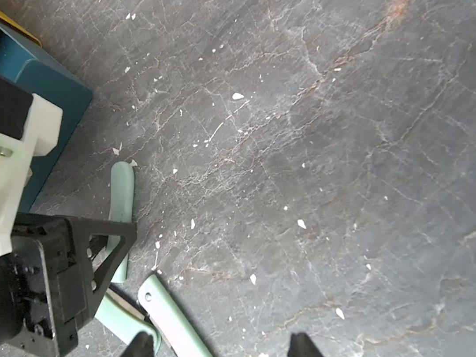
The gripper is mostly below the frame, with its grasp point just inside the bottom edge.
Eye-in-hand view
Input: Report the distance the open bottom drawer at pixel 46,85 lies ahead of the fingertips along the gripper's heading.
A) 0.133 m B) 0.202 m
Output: B
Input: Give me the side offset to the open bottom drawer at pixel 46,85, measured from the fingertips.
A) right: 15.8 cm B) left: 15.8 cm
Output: B
